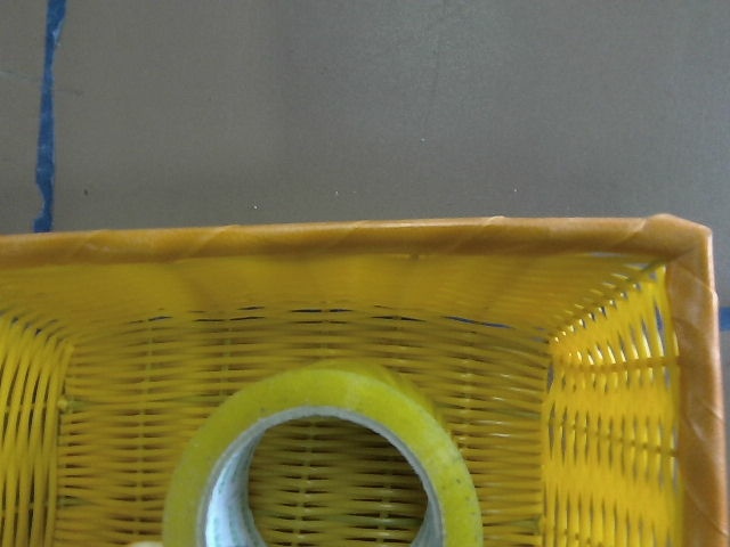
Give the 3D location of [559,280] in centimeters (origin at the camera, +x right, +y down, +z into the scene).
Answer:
(6.8, 0.3, 18.7)

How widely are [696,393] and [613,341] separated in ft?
0.106

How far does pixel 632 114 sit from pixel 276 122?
162 mm

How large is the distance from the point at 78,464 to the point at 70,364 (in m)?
0.045

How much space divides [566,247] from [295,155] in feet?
0.434

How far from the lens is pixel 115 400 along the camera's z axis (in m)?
0.233

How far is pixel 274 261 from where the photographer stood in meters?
0.182

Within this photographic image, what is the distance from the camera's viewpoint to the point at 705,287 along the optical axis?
16.6 cm

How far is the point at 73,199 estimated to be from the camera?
0.834 feet

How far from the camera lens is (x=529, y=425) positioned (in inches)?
8.67

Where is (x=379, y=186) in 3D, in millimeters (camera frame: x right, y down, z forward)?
(6, -39, 242)

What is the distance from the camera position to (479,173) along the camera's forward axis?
9.39 inches

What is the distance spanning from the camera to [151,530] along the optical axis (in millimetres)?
227

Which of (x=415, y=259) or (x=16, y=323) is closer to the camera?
(x=415, y=259)

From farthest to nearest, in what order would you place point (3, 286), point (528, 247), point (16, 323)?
point (16, 323) > point (3, 286) > point (528, 247)

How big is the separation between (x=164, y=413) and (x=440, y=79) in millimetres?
195

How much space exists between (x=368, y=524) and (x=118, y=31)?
25.9 cm

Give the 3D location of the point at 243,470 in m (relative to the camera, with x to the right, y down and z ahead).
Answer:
(-0.050, 0.081, 0.216)

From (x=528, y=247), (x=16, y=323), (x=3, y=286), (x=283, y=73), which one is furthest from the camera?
(x=283, y=73)

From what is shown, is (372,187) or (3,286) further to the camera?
(372,187)

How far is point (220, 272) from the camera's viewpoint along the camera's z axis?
19.0cm

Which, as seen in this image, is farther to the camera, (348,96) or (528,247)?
(348,96)

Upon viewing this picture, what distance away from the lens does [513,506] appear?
21.9 centimetres
